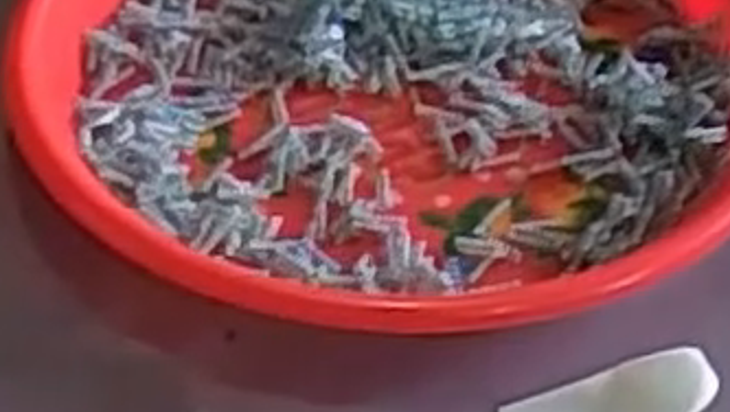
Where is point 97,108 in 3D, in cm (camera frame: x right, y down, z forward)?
(-8.2, -3.0, 48.7)

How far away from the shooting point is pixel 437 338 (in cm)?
41.6

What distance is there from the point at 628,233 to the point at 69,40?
0.189 m

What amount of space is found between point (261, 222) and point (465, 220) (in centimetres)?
5.9

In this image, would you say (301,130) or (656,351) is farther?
(301,130)

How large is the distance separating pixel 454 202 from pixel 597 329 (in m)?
0.068

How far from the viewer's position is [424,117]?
1.593 ft

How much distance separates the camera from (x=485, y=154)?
1.544ft

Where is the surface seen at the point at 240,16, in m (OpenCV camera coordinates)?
(-0.041, -0.062, 0.515)

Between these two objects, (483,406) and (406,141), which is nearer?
(483,406)

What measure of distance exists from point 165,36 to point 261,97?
1.72 inches

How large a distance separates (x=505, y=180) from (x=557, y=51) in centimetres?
6.0

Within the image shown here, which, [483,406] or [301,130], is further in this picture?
[301,130]

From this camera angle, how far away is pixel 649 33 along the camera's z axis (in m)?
0.508

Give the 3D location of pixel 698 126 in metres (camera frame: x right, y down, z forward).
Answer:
(0.101, -0.024, 0.463)

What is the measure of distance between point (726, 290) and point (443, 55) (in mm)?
126

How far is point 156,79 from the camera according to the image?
49.7 centimetres

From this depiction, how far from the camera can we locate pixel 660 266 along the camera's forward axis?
16.31 inches

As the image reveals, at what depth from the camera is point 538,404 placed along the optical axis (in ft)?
1.336

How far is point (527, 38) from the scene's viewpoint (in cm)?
50.1

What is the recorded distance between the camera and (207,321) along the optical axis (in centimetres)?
43.0
